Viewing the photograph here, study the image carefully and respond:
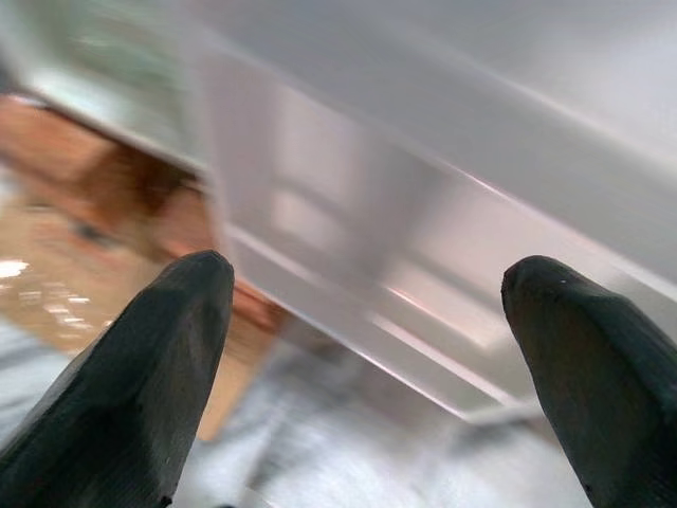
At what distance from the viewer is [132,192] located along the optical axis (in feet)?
2.65

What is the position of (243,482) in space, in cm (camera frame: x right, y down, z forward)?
(-14.9, 36.1, 66.0)

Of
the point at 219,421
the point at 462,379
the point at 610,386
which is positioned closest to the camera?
the point at 610,386

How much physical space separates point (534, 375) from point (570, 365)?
0.054ft

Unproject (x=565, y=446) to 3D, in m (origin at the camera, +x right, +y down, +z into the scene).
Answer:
(0.042, 0.036, 0.079)

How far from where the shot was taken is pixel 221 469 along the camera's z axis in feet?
2.18

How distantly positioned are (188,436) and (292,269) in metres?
0.35

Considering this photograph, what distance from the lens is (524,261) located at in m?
0.10

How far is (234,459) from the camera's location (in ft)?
2.20

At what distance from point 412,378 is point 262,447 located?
0.35 meters

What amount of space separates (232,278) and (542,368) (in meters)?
0.07

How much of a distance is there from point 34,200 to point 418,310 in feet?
2.80

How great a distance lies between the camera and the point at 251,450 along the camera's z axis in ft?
2.23

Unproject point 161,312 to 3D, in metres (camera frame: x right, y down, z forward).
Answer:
(-0.028, 0.010, 0.068)

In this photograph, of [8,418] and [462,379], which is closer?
[462,379]

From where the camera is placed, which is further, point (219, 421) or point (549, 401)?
point (219, 421)

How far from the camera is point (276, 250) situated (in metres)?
0.41

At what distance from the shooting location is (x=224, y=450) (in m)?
0.68

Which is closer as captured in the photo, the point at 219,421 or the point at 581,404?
the point at 581,404

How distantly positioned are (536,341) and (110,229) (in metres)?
0.90

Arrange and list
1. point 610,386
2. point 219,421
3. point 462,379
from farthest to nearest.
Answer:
point 219,421 > point 462,379 > point 610,386

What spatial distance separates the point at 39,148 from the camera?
0.75 meters

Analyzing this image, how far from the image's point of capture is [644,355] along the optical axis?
0.06 meters
